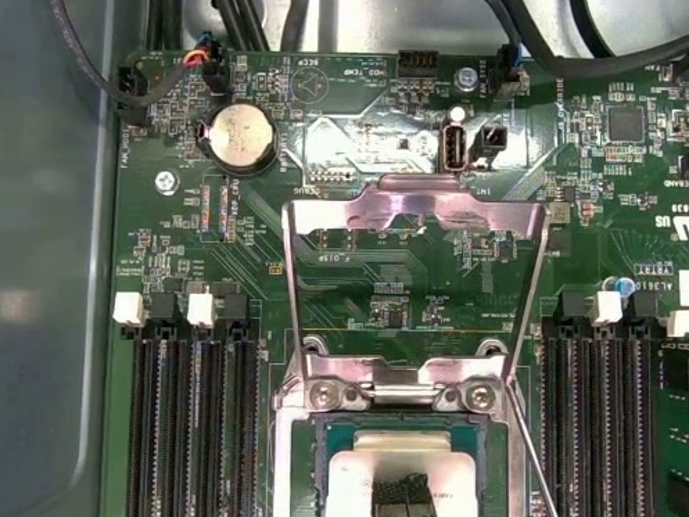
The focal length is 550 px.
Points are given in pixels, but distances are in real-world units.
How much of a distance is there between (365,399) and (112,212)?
0.098 metres

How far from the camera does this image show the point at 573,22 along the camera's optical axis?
192mm

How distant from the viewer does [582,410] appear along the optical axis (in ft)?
0.526

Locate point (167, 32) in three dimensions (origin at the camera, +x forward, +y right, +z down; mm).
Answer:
(198, -62, -79)

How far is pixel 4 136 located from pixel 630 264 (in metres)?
0.175

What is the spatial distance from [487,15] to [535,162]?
0.060 m

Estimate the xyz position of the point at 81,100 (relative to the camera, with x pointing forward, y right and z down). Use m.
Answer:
(0.162, -0.075, -0.045)

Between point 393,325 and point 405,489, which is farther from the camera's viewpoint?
point 393,325

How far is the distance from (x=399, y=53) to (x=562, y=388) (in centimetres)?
11.6

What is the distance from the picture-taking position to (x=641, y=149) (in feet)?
0.568

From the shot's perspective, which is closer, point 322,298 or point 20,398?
point 20,398

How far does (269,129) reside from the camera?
0.172m

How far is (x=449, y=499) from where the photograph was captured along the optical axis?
0.154 meters

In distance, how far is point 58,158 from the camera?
0.151m

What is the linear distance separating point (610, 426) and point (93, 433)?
15.4 centimetres

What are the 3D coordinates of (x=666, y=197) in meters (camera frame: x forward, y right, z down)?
(0.171, 0.103, -0.020)

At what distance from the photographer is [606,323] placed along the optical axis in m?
0.152

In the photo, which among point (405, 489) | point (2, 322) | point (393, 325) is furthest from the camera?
point (393, 325)

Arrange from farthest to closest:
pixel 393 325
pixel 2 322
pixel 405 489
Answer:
pixel 393 325
pixel 405 489
pixel 2 322

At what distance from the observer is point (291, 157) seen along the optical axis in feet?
0.580

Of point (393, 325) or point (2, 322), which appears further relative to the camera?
point (393, 325)

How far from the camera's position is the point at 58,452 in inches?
5.89

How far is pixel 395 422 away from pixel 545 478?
0.160 ft
